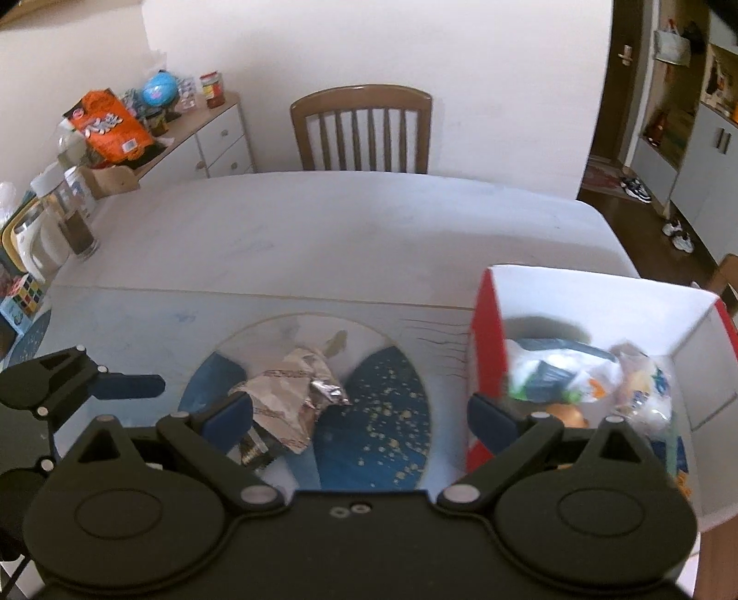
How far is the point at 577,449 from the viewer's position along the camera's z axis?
0.072 metres

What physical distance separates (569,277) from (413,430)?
172mm

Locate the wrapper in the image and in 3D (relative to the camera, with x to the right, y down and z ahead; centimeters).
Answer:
(295, 393), at (-5.1, 5.6, 24.3)

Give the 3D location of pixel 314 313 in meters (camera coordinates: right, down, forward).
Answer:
(-0.050, -0.004, 0.340)

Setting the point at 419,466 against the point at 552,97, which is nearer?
the point at 419,466

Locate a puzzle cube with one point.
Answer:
(20, 295)

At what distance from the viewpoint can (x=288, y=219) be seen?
453 millimetres

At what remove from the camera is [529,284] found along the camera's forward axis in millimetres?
229

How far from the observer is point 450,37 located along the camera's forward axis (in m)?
0.718

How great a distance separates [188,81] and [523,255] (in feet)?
4.081

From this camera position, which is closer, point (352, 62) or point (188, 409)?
point (188, 409)

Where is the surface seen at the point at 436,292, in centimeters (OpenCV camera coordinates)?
(7.7, -2.6, 34.9)

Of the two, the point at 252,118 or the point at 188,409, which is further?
the point at 252,118

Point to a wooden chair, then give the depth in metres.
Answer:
[361,98], 0.864 metres

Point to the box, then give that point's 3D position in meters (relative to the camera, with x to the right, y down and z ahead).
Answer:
[485, 360], at (0.082, 0.029, 0.216)

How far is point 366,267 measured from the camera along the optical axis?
0.380m

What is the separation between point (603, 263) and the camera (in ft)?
1.196

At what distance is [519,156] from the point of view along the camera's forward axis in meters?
0.987

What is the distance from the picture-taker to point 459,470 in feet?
0.766

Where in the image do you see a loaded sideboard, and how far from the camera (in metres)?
[199, 134], 0.805 metres

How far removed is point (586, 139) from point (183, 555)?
52.73 inches

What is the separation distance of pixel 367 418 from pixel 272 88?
1130mm
